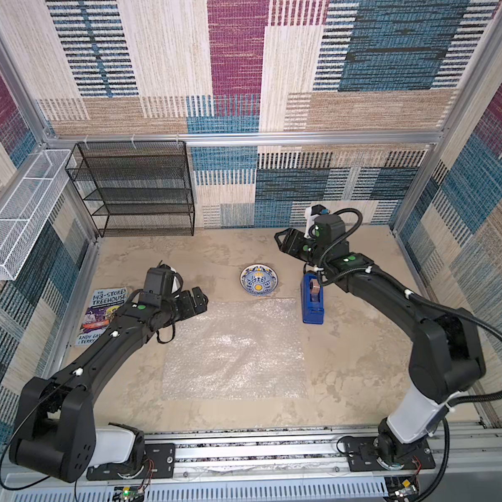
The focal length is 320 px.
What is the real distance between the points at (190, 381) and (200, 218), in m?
0.612
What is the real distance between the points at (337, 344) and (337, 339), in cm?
1.4
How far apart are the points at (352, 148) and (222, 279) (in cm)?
59.9
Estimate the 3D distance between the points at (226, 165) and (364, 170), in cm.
47.0
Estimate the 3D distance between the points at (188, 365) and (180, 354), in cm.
4.1
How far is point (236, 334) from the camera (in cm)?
93.9
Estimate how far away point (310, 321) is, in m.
0.963
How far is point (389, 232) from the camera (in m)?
1.220
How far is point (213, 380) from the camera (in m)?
0.867
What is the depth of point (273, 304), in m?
1.005
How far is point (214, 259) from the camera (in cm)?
114.0
